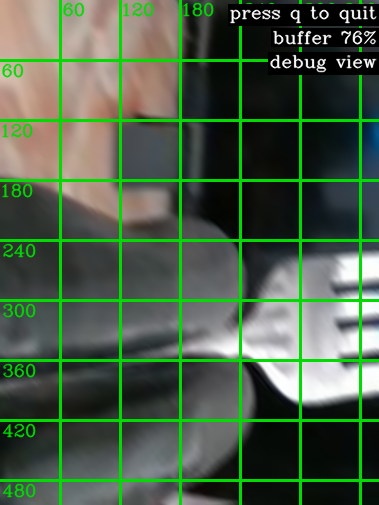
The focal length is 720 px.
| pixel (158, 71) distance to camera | 841 mm |
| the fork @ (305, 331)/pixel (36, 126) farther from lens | pixel (36, 126) |
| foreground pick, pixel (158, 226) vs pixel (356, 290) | pixel (158, 226) |
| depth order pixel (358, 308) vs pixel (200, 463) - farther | pixel (358, 308) |
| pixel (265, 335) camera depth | 110 mm |
